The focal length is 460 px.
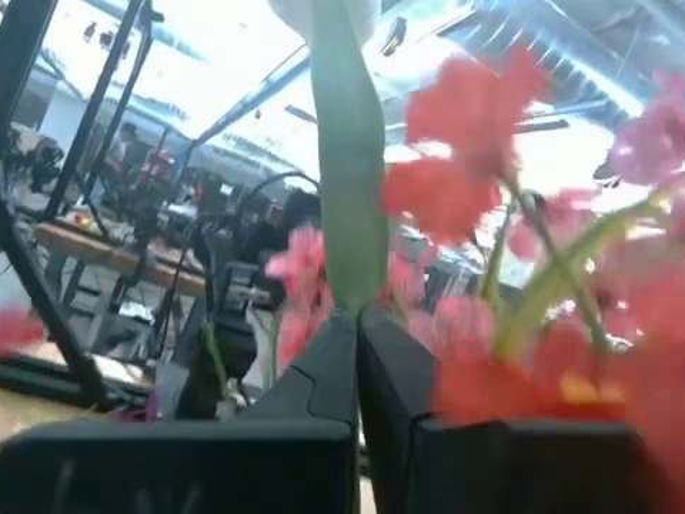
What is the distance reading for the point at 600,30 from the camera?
290.9 cm

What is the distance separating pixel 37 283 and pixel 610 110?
11.875ft

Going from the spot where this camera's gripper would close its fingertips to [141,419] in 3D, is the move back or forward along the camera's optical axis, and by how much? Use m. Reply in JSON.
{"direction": "forward", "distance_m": 0.474}

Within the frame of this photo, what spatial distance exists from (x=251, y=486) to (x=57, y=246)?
1.833 metres

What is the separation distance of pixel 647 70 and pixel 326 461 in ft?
12.297

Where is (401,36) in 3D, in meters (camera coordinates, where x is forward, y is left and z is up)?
(2.844, -0.360, 1.356)

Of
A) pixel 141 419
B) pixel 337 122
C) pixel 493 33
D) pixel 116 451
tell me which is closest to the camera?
pixel 116 451

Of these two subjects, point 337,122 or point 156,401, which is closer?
point 337,122

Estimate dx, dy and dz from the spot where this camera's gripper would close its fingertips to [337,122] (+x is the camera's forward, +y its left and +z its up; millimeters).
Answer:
(10, 3, 53)

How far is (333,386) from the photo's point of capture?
67 millimetres

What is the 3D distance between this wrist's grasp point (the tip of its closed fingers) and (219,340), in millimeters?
525

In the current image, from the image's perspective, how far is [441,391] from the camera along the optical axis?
2.65 inches

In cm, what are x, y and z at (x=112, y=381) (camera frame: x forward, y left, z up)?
(60.5, 31.6, -17.2)

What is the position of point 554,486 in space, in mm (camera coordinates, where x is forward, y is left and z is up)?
(36, -16, -17)

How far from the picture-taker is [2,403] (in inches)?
19.56

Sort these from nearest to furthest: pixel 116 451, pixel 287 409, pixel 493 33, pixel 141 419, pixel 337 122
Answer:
pixel 116 451
pixel 287 409
pixel 337 122
pixel 141 419
pixel 493 33

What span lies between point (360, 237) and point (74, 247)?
1.751 meters

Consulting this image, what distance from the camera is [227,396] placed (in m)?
0.618

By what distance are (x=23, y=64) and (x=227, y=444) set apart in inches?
24.52

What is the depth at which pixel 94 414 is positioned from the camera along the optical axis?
0.557 meters

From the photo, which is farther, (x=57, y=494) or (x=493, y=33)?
(x=493, y=33)

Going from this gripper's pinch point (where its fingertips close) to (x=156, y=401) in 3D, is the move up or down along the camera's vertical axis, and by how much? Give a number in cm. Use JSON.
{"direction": "down", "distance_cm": 18.1}

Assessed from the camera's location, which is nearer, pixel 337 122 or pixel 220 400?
pixel 337 122

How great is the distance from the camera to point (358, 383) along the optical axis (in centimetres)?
8.7

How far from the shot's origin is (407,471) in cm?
6.4

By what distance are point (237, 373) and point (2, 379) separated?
0.941 feet

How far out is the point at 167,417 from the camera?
0.585 meters
